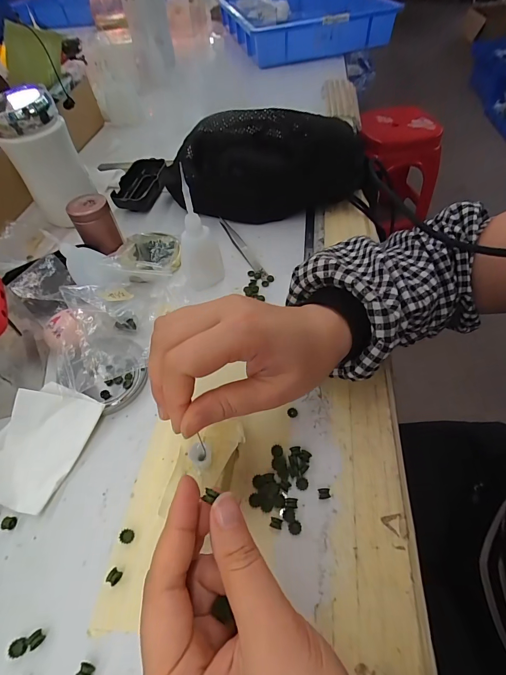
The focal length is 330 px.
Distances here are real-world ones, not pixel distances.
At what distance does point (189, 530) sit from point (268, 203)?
378 millimetres

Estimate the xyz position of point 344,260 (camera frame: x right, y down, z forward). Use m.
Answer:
(0.080, -0.068, 0.292)

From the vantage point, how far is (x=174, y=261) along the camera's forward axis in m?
0.39

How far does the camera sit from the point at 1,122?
14.08 inches

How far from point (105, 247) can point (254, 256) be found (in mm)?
181

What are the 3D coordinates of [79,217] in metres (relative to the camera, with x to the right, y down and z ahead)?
(-0.191, -0.131, 0.367)

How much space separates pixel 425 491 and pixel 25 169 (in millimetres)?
620

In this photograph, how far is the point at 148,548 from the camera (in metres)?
0.23

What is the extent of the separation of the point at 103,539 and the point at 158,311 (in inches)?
8.18

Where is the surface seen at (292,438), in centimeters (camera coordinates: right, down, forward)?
(3.1, 8.0, 26.3)

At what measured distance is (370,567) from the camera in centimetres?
21.3

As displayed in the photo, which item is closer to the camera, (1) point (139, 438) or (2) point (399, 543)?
(2) point (399, 543)

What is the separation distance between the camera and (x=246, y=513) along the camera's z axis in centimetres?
23.5

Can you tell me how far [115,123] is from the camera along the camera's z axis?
684 millimetres

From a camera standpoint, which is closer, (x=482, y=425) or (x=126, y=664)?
(x=126, y=664)

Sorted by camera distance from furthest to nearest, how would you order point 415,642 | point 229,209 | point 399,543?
point 229,209 > point 399,543 > point 415,642

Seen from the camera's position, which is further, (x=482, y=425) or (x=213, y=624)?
(x=482, y=425)

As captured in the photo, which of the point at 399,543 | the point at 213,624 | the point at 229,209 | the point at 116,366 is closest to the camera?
the point at 213,624

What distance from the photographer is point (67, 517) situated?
24.2cm

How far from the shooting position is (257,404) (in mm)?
191

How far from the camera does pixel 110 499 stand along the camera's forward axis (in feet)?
0.81
